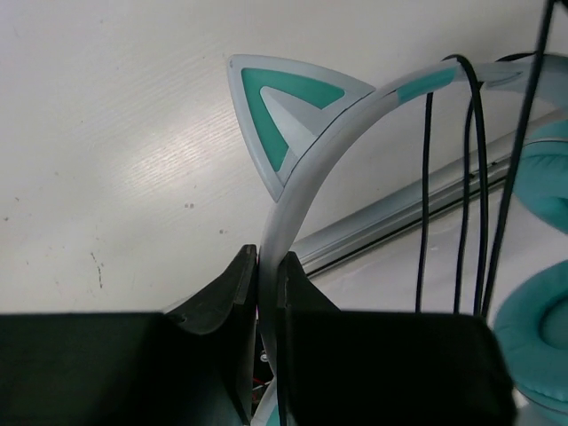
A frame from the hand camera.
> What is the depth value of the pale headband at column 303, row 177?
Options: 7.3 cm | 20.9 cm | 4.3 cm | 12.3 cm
12.3 cm
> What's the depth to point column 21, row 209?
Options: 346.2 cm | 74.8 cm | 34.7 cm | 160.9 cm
34.7 cm
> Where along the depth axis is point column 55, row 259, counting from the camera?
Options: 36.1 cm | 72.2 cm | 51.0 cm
36.1 cm
